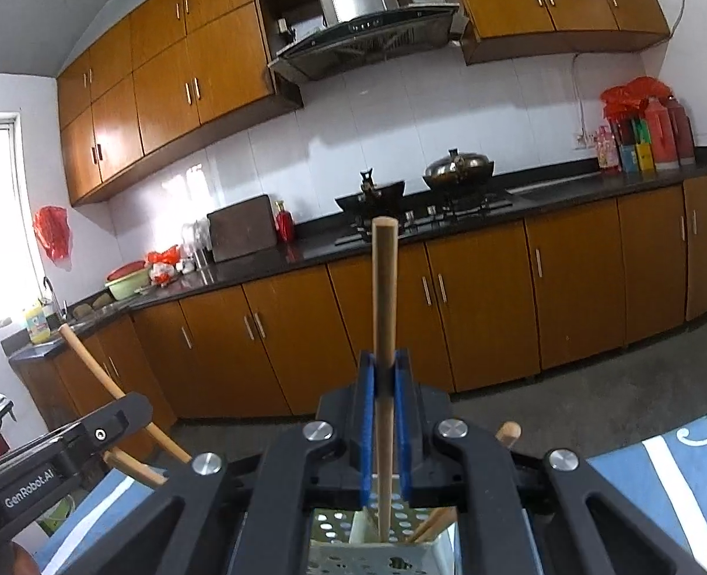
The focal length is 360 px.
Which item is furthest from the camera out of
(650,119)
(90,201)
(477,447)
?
(90,201)

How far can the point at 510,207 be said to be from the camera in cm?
123.6

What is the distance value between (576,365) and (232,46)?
214.9 centimetres

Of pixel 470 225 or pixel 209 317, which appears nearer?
pixel 470 225

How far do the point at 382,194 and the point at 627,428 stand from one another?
51.35 inches

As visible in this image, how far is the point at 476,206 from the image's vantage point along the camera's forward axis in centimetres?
134.6

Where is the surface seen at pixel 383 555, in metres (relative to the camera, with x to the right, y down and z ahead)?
(0.015, 0.173, 0.184)

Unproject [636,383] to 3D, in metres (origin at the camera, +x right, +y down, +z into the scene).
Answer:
(1.127, 0.409, 1.079)

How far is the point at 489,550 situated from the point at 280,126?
78.14 inches

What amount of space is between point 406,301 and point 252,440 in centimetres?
100.4

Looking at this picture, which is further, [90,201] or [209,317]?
[90,201]

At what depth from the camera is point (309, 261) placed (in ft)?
4.437

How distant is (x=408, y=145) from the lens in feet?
5.510

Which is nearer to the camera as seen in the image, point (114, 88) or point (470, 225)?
point (470, 225)

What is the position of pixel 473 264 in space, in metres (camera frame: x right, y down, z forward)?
(0.433, -0.081, 1.247)

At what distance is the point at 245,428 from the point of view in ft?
5.550

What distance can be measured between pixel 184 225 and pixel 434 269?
4.790ft

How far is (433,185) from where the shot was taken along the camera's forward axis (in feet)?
4.712

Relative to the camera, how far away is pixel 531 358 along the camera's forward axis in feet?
4.379

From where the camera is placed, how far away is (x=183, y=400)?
1.726 m

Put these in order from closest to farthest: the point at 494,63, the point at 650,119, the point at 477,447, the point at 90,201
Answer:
1. the point at 477,447
2. the point at 650,119
3. the point at 494,63
4. the point at 90,201

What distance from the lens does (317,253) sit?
4.560ft

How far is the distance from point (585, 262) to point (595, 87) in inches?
42.60
